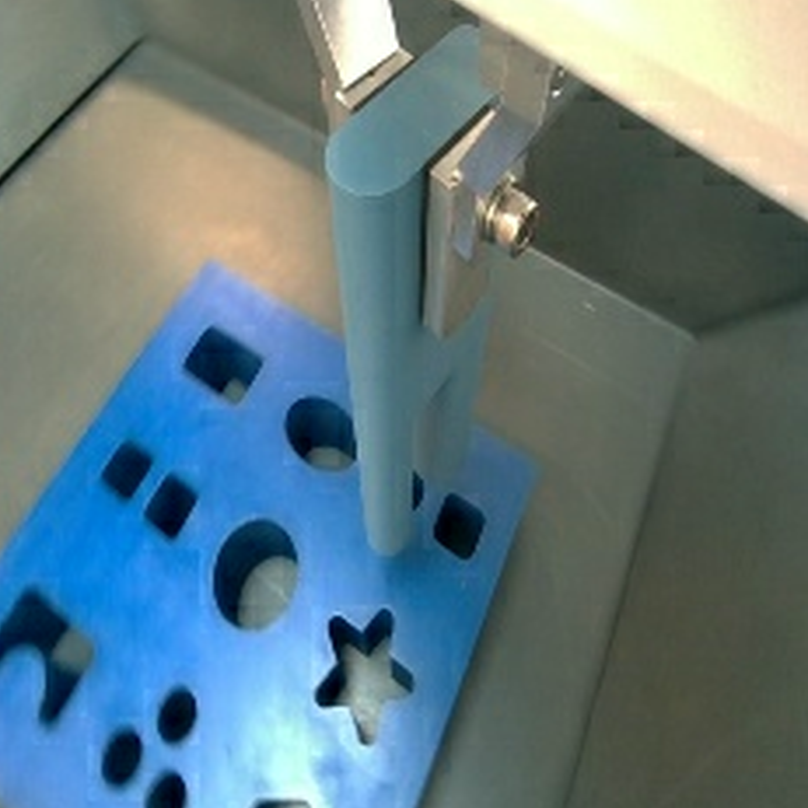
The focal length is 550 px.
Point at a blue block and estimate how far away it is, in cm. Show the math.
Position in the image: (113, 666)
Edge pixels: (42, 496), (436, 743)
Span in the image = √((436 - 42)² + (743 - 496)²) = 465 px
Physical span ≈ 22.9 cm
Depth = focal length · physical span / span in the image = 550 · 22.9 / 465 = 27.1 cm
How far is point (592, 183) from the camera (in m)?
0.372
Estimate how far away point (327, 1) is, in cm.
11.7
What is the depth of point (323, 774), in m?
0.241
